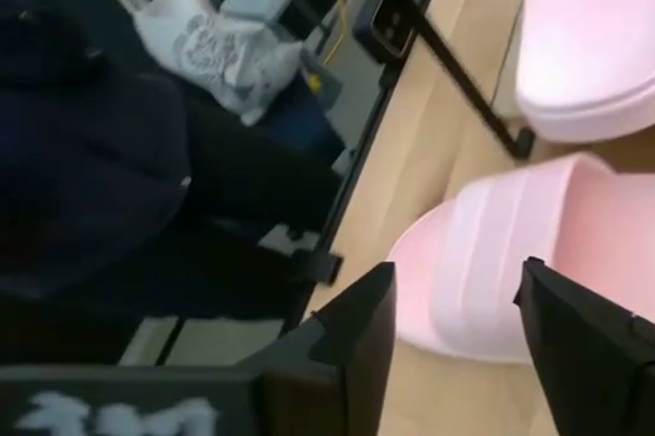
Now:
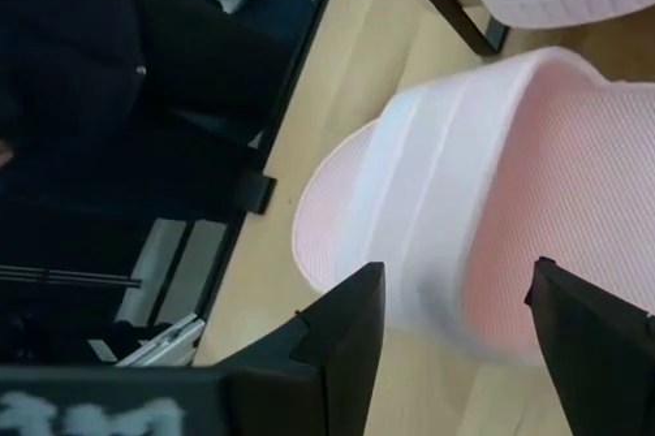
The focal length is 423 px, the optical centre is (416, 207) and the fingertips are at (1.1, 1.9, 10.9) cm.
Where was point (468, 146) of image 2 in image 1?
[536, 215]
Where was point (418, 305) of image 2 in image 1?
[513, 337]
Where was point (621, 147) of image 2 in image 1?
[631, 219]
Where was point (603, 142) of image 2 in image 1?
[618, 216]
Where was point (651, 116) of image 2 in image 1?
[649, 196]
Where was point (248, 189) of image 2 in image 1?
[317, 265]
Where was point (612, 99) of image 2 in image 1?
[621, 186]
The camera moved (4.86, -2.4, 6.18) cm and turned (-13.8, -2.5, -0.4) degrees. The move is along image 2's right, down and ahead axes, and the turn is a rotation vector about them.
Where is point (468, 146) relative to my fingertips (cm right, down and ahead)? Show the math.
Match in image 1: (536, 215)
Lens distortion: small
Corrected for the turn = (536, 215) rotated by (13.8, 2.5, 0.4) degrees = (560, 112)
Parallax in x = 560 - 468 = 92 px
Pixels from centre = 560 - 416 = 144 px
Depth = (focal length × move right - pixels from centre × move ahead) / parallax = (423 × 4.86 - 144 × 6.18) / 92 = (2055.78 - 889.92) / 92 = 1165.86 / 92 = 12.7 cm
Right of the camera = (x - centre x) × depth / focal length = (468 - 416) × 12.7 / 423 = 1.6 cm
Down from the camera = (y - centre y) × depth / focal length = (146 - 207) × 12.7 / 423 = -1.8 cm
From the fingertips = (right, down, depth) - fingertips = (1.6, -1.8, 12.7) - (1.1, 1.9, 10.9) = (0.5, -3.7, 1.8) cm
Between the fingers? no
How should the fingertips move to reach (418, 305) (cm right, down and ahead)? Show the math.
Match in image 1: (513, 337)
Lens distortion: small
Corrected for the turn = (513, 337) rotated by (13.8, 2.5, 0.4) degrees = (528, 233)
Parallax in x = 528 - 418 = 110 px
Pixels from centre = 528 - 416 = 112 px
Depth = (focal length × move right - pixels from centre × move ahead) / parallax = (423 × 4.86 - 112 × 6.18) / 110 = (2055.78 - 692.16) / 110 = 1363.62 / 110 = 12.4 cm
Right of the camera = (x - centre x) × depth / focal length = (418 - 416) × 12.4 / 423 = 0.1 cm
Down from the camera = (y - centre y) × depth / focal length = (305 - 207) × 12.4 / 423 = 2.9 cm
From the fingertips = (right, down, depth) - fingertips = (0.1, 2.9, 12.4) - (1.1, 1.9, 10.9) = (-1.0, 1.0, 1.5) cm
Between the fingers? maybe
